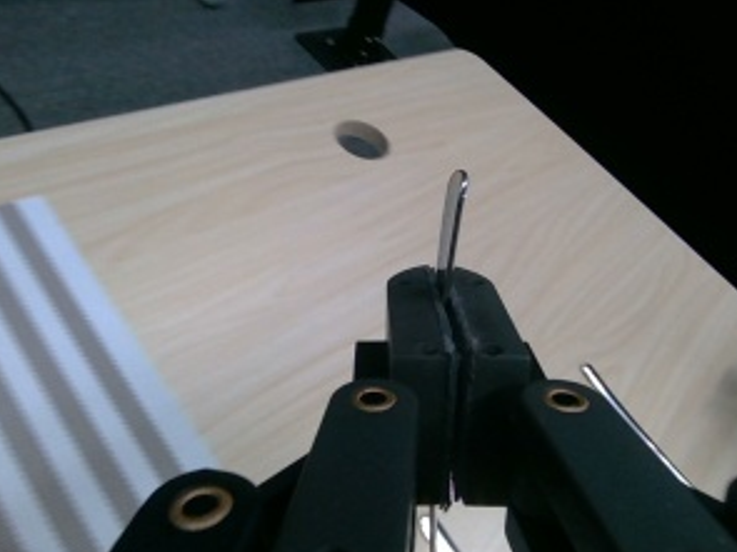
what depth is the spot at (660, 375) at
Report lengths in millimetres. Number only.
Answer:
419
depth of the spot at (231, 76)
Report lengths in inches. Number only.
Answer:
61.3
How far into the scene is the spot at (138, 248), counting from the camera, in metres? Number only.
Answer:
0.335
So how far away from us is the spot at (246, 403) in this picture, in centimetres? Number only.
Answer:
29.9
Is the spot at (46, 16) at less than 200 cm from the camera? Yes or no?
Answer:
yes
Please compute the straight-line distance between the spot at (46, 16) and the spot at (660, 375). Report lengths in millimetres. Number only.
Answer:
1678
